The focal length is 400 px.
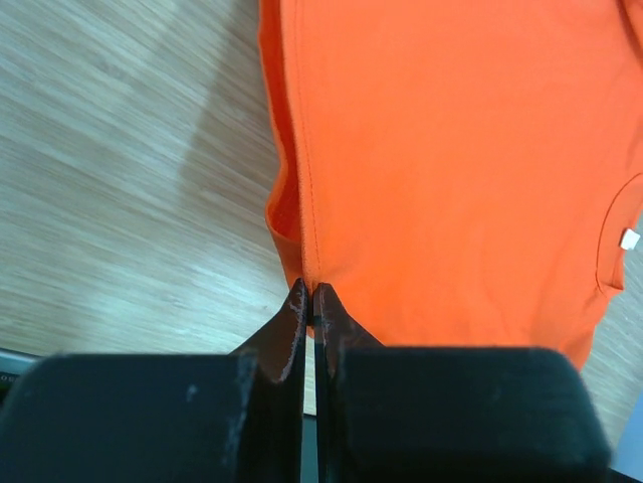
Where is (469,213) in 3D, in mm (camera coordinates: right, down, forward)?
(127, -26, 341)

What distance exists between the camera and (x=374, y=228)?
29.1cm

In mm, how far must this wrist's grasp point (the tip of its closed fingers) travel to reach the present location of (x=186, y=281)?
121

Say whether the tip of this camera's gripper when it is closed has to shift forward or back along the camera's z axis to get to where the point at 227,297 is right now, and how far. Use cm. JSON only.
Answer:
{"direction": "forward", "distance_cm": 10.7}

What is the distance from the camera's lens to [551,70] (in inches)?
13.90

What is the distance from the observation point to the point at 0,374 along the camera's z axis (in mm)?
201

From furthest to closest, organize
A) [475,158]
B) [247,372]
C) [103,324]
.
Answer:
[475,158]
[103,324]
[247,372]

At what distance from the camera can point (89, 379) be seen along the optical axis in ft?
0.106

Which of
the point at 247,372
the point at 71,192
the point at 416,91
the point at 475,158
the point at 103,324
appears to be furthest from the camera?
the point at 475,158

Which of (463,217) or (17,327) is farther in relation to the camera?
(463,217)

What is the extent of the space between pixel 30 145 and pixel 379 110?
0.666 ft

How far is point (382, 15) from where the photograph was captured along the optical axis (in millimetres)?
258

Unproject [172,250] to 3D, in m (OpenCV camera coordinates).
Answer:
(-0.089, 0.004, 0.233)

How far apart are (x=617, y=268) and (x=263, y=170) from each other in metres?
0.499

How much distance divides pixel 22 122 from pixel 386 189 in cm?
21.6

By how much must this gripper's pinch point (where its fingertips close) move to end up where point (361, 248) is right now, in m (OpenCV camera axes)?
(0.032, -0.015, 0.139)

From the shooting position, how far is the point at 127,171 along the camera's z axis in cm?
21.3

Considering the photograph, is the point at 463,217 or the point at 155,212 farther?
the point at 463,217

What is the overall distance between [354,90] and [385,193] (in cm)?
7.6

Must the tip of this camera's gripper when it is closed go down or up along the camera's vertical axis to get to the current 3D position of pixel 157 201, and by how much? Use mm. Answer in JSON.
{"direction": "up", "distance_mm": 42}

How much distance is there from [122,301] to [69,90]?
0.114m

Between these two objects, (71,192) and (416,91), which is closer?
(71,192)

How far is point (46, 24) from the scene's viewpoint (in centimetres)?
18.3

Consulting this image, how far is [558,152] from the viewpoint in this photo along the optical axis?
386 mm

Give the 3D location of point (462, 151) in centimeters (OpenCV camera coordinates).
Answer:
(11.4, -7.5, 31.9)

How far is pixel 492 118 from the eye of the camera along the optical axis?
12.94 inches

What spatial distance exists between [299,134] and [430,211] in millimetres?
140
